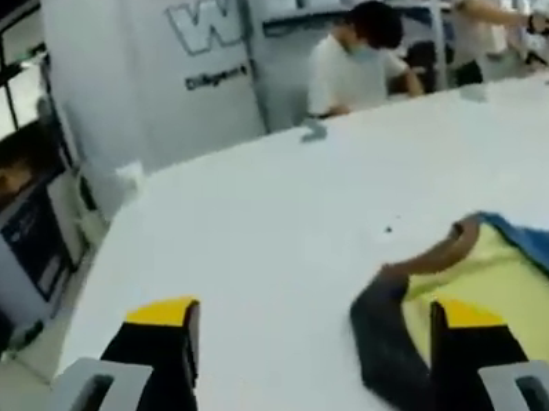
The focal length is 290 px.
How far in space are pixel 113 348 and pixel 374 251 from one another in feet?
0.905

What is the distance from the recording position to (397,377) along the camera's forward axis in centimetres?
16.7

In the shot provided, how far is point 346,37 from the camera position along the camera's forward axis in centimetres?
85.4

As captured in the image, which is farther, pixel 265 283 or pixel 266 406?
pixel 265 283

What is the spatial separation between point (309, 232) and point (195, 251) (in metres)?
0.155

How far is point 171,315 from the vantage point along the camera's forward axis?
9.5 centimetres

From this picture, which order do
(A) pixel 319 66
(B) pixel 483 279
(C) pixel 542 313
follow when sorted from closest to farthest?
(C) pixel 542 313 → (B) pixel 483 279 → (A) pixel 319 66

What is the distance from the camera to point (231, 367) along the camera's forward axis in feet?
0.712

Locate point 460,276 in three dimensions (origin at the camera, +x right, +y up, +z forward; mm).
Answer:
(166, -70, 224)

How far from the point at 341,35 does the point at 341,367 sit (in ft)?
3.232

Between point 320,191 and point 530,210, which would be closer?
point 530,210

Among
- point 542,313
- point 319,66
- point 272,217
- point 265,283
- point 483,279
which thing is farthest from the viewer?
point 319,66

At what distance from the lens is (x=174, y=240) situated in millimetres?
422

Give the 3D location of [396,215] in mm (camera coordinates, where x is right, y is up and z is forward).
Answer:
(152, -15, 347)

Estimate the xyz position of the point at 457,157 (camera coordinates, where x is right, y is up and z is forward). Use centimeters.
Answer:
(31.7, 7.8, 43.6)

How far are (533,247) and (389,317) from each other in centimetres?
16.6

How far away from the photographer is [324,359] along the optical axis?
20.6cm

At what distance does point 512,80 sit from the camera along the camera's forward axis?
3.079 ft

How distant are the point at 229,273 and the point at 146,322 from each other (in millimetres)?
242

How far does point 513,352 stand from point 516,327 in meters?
0.156

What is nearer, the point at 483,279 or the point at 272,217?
the point at 483,279

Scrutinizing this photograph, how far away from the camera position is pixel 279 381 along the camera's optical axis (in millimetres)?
197

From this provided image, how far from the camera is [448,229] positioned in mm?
293
